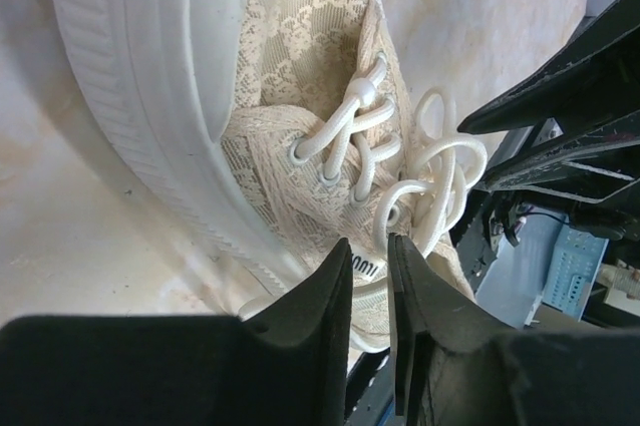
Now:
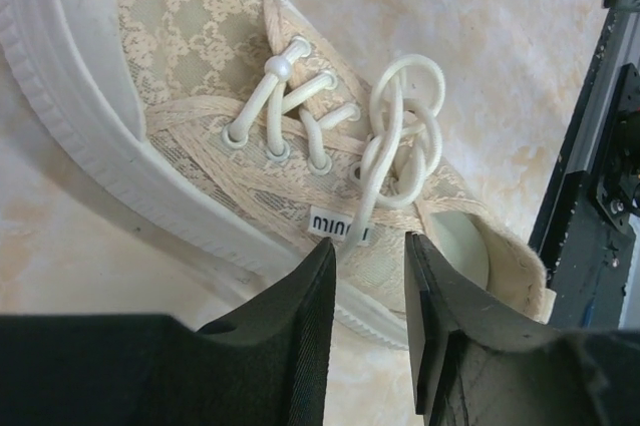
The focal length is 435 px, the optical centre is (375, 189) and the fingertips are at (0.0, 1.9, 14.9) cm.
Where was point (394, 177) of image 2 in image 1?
[412, 223]
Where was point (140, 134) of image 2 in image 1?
[217, 135]
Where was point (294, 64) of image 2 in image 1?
[375, 90]
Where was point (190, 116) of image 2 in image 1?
[272, 128]
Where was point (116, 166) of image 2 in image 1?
[160, 148]
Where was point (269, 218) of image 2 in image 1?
[299, 239]
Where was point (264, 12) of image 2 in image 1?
[364, 18]
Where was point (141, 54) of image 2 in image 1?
[253, 47]
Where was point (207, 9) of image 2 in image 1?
out of view
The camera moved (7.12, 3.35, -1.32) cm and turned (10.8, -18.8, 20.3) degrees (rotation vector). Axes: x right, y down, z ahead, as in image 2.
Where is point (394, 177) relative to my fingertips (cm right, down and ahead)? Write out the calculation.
Same point in image 1: (412, 223)
Lens distortion: small
Without the rotation = (412, 223) rotated by (-10.8, 18.8, -20.3) degrees = (593, 269)
Shift in x = 593 - 394 = 199 px
Pixels from centre = 593 - 375 = 218 px
Depth = (focal length * move right - pixels from centre * move ahead) / shift = (435 * 7.12 - 218 * (-1.32)) / 199 = (3097.2 - (-287.76)) / 199 = 3384.96 / 199 = 17.0 cm
Right of the camera = (x - centre x) * depth / focal length = (394 - 375) * 17.0 / 435 = 0.7 cm
Down from the camera = (y - centre y) * depth / focal length = (177 - 189) * 17.0 / 435 = -0.5 cm
Offset = (right, down, depth) - fingertips = (0.7, -0.5, 17.0) - (0.0, 1.9, 14.9) = (0.7, -2.4, 2.1) cm
Would the fingertips close on that exact spot? no
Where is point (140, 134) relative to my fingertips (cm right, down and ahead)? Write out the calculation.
Same point in image 1: (217, 135)
Lens distortion: small
Without the rotation = (217, 135) rotated by (-10.8, 18.8, -20.3) degrees = (369, 248)
Shift in x = 369 - 140 = 229 px
Pixels from centre = 369 - 375 = -6 px
Depth = (focal length * move right - pixels from centre * move ahead) / shift = (435 * 7.12 - (-6) * (-1.32)) / 229 = (3097.2 - 7.92) / 229 = 3089.28 / 229 = 13.5 cm
Right of the camera = (x - centre x) * depth / focal length = (140 - 375) * 13.5 / 435 = -7.3 cm
Down from the camera = (y - centre y) * depth / focal length = (134 - 189) * 13.5 / 435 = -1.7 cm
Offset = (right, down, depth) - fingertips = (-7.3, -1.7, 13.5) - (0.0, 1.9, 14.9) = (-7.3, -3.6, -1.4) cm
Would the fingertips close on that exact spot? no
